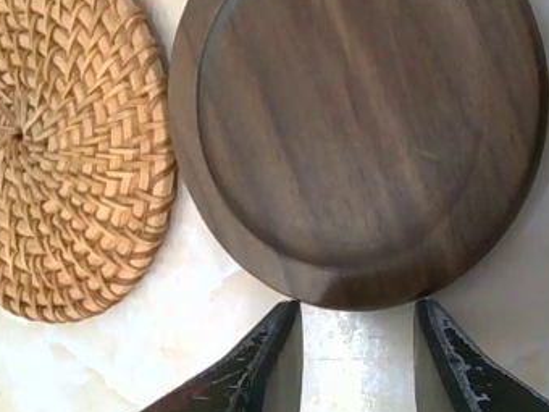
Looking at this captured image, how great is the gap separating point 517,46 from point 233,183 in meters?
0.07

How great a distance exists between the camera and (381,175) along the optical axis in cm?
14.4

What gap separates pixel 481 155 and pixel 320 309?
55 millimetres

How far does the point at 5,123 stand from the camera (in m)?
0.21

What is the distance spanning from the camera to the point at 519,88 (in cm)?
12.6

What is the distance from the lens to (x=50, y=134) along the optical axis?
0.20 m

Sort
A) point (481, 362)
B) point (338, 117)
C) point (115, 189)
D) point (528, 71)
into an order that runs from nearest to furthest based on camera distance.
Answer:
1. point (481, 362)
2. point (528, 71)
3. point (338, 117)
4. point (115, 189)

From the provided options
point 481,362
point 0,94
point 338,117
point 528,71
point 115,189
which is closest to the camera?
point 481,362

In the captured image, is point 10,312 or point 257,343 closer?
point 257,343

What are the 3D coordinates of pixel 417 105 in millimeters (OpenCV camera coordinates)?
(29, -20, 138)

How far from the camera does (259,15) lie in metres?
0.16

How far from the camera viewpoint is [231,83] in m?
0.16

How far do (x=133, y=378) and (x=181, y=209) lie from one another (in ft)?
0.17

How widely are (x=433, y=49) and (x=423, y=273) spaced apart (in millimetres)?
45

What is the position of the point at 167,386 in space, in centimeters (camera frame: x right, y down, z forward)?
(-2.8, 4.9, 19.5)

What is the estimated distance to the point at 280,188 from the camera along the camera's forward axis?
159 mm

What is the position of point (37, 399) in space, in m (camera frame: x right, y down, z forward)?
(-0.072, 0.060, 0.226)

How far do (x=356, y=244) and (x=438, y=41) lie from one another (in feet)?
0.15

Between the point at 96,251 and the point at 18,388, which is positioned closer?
the point at 96,251

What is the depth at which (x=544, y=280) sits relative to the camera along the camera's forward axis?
133mm

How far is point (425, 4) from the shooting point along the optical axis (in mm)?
135

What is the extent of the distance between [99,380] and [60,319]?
0.02 meters

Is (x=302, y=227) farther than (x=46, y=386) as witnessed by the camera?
No
